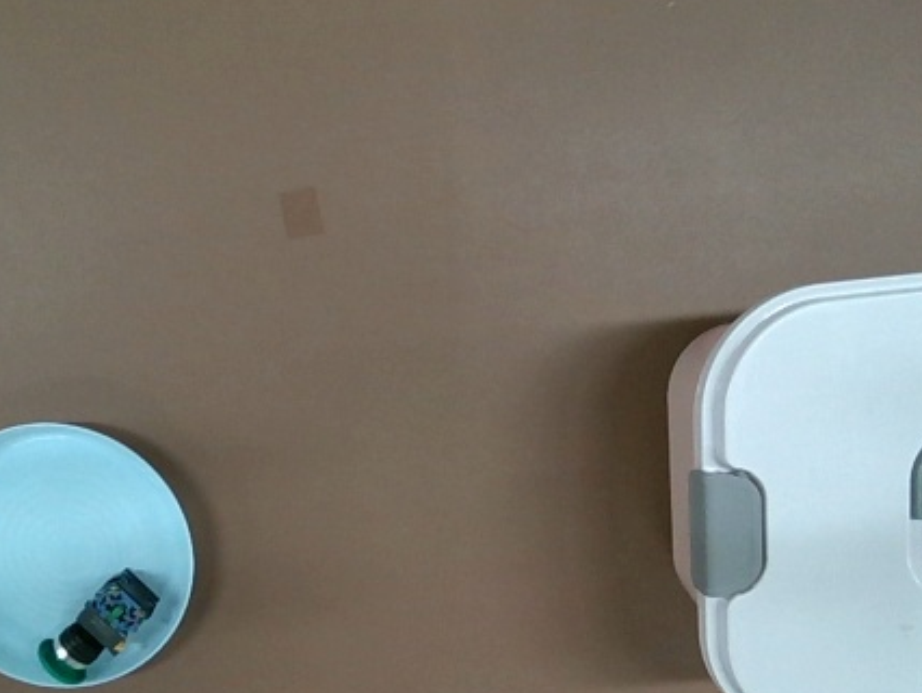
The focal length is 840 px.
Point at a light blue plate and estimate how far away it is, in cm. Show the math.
Location: (9, 533)
Edge pixels: (57, 423), (57, 687)
Apparent size = 687 - 423 = 264 px
Physical size ≈ 17.9 cm
Depth = focal length · physical size / apparent size = 840 · 17.9 / 264 = 57.0 cm
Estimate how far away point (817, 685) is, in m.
0.443
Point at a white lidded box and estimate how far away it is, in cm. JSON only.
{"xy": [916, 642], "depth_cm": 43.8}
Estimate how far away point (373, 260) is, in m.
0.550
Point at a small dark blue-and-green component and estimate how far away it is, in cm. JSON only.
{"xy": [109, 618], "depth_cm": 55.6}
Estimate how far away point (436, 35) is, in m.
0.526
